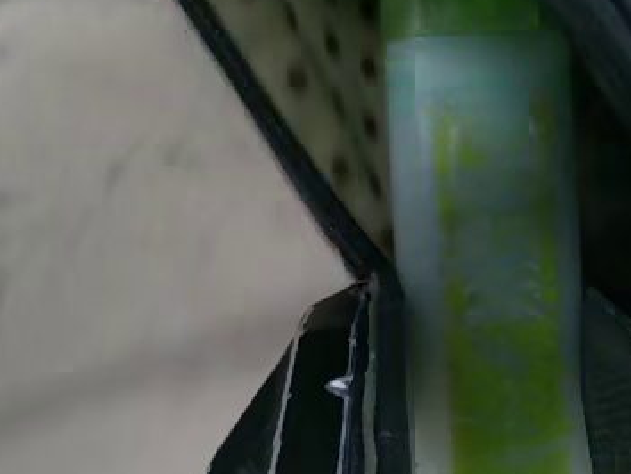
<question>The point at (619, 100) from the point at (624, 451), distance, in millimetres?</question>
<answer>38</answer>
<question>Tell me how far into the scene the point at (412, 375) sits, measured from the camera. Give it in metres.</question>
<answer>0.089</answer>
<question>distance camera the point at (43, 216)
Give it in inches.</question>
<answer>5.2</answer>
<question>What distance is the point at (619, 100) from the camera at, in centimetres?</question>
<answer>7.2</answer>
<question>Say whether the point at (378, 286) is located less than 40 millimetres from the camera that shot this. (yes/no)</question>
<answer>no</answer>
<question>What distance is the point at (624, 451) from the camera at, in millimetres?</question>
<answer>73</answer>
